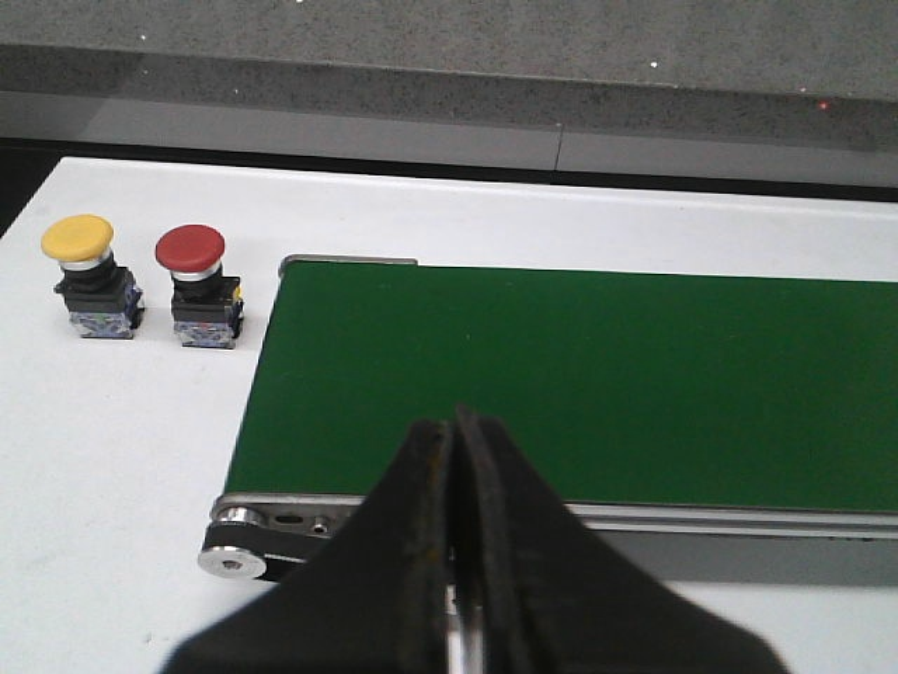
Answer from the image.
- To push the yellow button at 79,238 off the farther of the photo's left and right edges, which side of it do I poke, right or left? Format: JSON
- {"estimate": "left"}
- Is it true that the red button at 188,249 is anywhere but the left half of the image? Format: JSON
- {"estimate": "no"}
